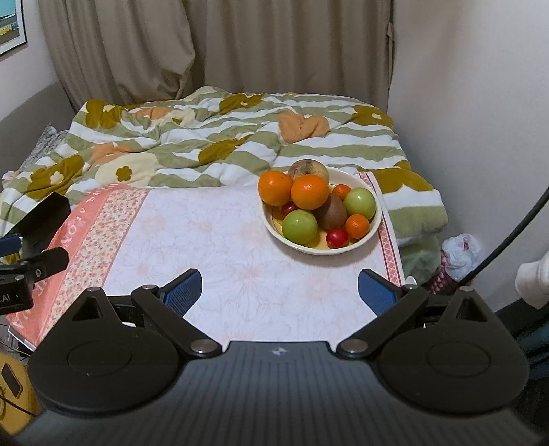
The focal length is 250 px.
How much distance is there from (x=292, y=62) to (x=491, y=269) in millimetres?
1370

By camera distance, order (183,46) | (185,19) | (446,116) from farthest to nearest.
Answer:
(183,46) > (185,19) > (446,116)

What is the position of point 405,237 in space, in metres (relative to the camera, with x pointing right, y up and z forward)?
(0.316, -0.065, 0.581)

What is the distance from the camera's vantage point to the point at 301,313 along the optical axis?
316mm

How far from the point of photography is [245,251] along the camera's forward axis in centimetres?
39.0

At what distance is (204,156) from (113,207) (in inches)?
18.00

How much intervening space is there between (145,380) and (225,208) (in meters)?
0.424

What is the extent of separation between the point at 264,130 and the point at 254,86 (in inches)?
27.36

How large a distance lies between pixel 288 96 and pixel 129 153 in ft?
2.751

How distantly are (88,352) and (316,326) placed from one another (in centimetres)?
29.8

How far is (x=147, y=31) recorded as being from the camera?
1.009 m

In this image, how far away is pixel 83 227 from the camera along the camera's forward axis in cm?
43.1

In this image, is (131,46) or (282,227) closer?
(282,227)

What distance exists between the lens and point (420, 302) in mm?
75

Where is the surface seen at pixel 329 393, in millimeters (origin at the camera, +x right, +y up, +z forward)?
(10, -36, 41)

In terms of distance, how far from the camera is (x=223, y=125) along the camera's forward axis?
1.047 m

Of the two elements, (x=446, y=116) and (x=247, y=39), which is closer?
(x=446, y=116)

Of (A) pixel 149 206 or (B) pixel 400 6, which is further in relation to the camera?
(B) pixel 400 6

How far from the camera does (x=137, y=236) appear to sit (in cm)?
41.6

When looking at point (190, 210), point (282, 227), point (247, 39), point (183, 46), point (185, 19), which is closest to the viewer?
point (282, 227)

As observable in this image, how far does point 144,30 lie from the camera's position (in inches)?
39.84

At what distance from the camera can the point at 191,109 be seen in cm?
113.6

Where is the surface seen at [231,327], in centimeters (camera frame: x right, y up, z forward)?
(-6.0, -15.0, 30.5)
